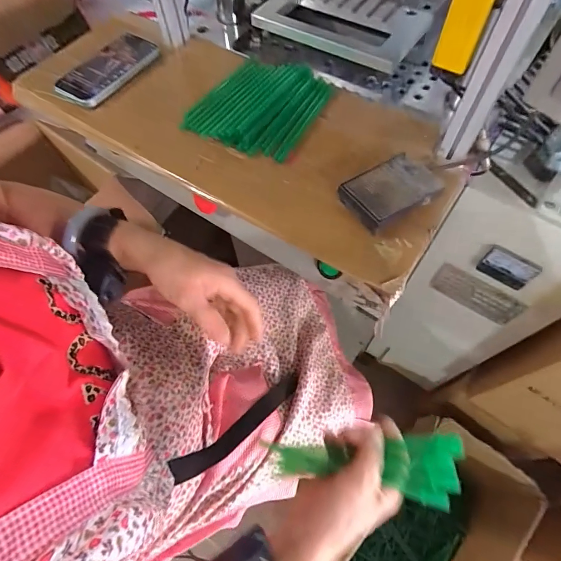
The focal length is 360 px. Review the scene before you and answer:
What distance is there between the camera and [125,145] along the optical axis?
19.01 inches

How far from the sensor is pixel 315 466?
1.177 feet

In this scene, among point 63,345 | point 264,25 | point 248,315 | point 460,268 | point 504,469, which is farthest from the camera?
point 504,469

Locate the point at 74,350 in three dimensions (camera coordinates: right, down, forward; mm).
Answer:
(-152, 52, 265)

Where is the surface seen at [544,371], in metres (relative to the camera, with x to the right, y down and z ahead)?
(0.452, 0.156, 0.613)

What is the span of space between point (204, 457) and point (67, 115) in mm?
502

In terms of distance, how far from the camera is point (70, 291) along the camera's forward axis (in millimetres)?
285

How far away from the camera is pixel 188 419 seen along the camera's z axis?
15.86 inches

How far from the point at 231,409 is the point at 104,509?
26.9 cm

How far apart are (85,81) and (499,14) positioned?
20.33 inches

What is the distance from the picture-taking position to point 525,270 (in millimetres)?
540

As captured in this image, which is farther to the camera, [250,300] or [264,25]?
[264,25]

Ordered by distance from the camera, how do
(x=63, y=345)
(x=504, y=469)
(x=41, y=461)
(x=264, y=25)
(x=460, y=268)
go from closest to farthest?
(x=41, y=461), (x=63, y=345), (x=264, y=25), (x=460, y=268), (x=504, y=469)

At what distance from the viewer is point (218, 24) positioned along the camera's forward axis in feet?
2.029

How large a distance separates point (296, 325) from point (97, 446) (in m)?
0.422

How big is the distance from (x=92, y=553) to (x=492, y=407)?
85.3cm

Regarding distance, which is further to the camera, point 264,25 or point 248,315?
point 264,25

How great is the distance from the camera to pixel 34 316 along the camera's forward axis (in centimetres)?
25.0

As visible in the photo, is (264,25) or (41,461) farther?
(264,25)

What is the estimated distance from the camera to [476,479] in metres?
1.019

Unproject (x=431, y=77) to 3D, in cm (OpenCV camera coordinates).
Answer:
(22.2, -29.8, 52.6)

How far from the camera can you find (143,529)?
0.220 meters

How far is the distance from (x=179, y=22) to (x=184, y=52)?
0.040 metres
